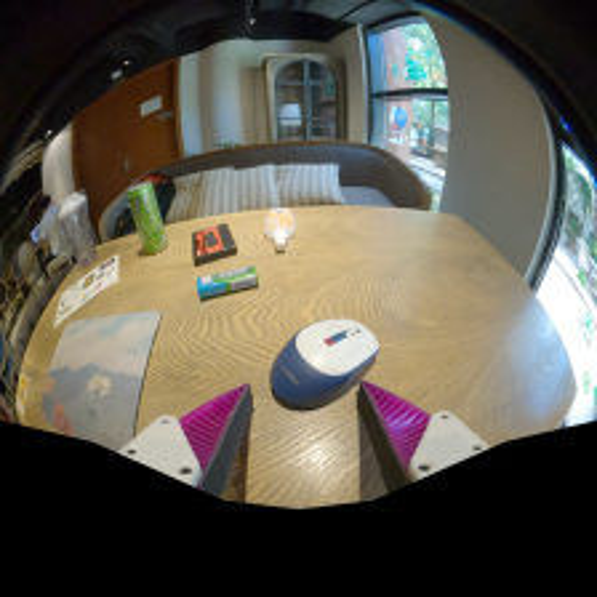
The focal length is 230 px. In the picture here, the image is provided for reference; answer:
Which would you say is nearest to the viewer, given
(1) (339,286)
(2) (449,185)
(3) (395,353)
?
(3) (395,353)

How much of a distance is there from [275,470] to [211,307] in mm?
211

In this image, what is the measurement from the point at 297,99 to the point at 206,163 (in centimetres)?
140.9

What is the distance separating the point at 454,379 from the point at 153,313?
38.5 cm

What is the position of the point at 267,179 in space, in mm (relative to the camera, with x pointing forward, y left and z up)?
(1132, 167, 632)

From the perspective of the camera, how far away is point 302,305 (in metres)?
0.287

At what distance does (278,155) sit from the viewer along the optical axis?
4.069ft

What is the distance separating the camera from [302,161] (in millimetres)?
1247

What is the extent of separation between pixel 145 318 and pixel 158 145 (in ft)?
10.293

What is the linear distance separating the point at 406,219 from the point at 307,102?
7.449 feet

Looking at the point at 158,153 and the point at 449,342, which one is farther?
the point at 158,153

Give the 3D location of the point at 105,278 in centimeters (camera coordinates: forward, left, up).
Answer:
(36.6, 41.6, 4.1)

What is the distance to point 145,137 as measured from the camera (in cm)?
193.3

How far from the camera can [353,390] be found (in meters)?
0.199

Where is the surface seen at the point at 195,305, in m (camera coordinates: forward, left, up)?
(0.294, 0.139, -0.010)

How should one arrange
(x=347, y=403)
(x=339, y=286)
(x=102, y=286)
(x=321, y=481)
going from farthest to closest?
1. (x=102, y=286)
2. (x=339, y=286)
3. (x=347, y=403)
4. (x=321, y=481)

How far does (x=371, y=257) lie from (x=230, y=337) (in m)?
0.251

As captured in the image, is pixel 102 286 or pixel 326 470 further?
pixel 102 286

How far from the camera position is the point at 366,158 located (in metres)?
1.215

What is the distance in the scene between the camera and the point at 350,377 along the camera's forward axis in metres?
0.184

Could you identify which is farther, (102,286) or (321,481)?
(102,286)

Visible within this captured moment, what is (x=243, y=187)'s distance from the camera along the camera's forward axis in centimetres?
109.4

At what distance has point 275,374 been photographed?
0.635 feet
